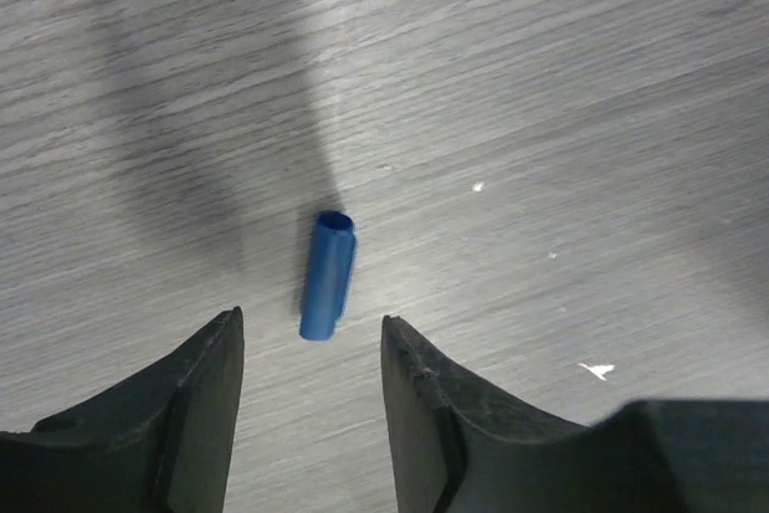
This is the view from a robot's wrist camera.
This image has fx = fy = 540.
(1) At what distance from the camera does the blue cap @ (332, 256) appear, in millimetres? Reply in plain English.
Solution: Looking through the camera, the blue cap @ (332, 256) is about 156 millimetres away.
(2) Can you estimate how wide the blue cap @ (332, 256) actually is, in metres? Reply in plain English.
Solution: A grasp on the blue cap @ (332, 256) requires a jaw opening of about 0.013 metres.
